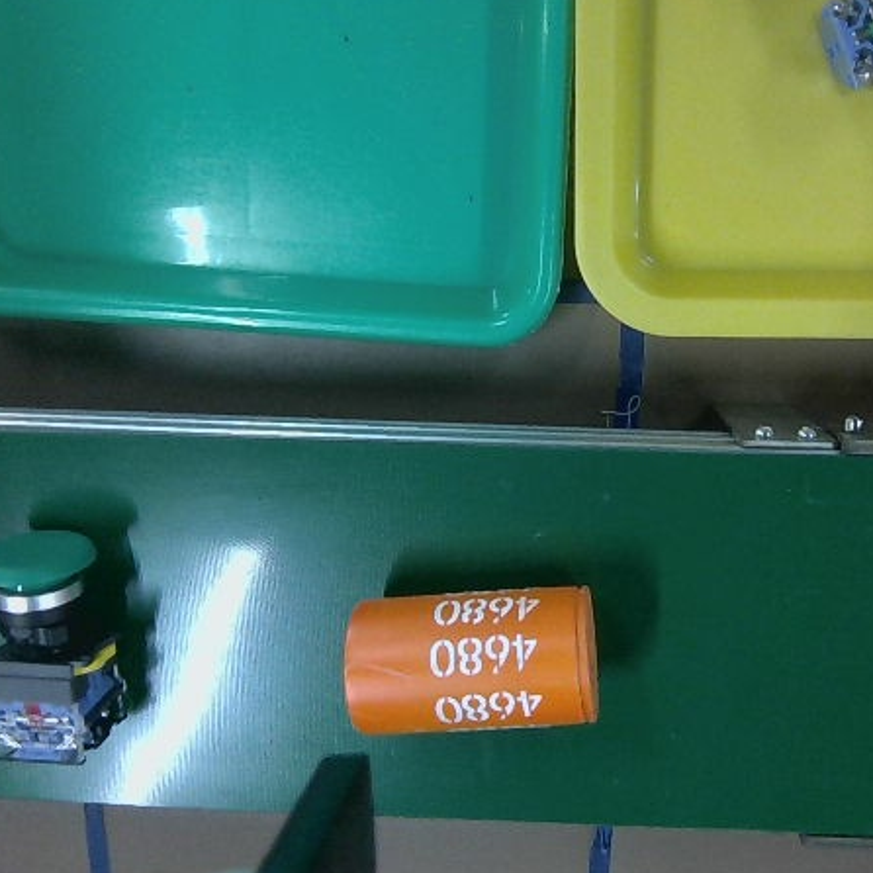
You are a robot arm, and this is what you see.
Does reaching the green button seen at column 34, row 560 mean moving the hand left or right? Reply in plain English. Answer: Relative to the end effector, the green button seen at column 34, row 560 falls on the left.
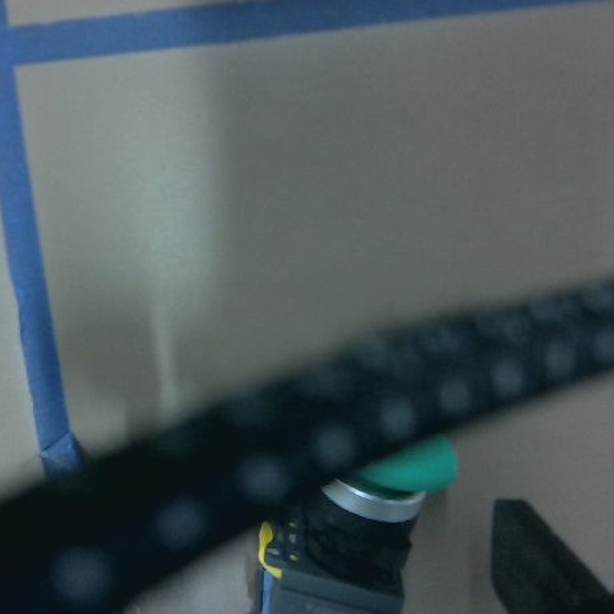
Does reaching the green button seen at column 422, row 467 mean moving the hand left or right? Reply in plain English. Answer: Relative to the end effector, the green button seen at column 422, row 467 falls on the right.
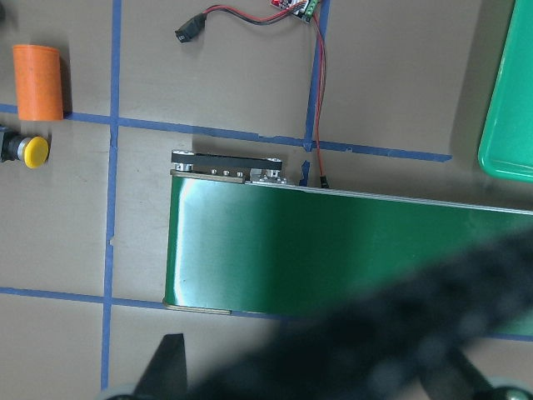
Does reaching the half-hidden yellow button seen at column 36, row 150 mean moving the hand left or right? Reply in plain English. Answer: Relative to the end effector, the half-hidden yellow button seen at column 36, row 150 falls on the left.
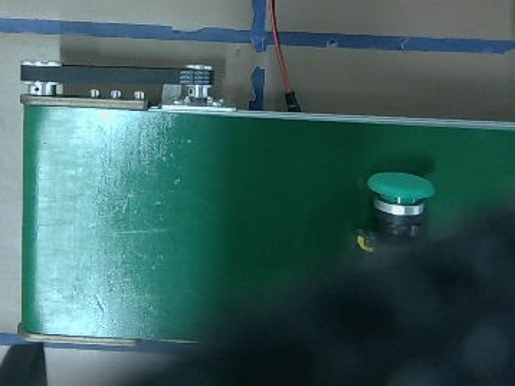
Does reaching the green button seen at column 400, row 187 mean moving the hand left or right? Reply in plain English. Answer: Relative to the end effector, the green button seen at column 400, row 187 falls on the right.
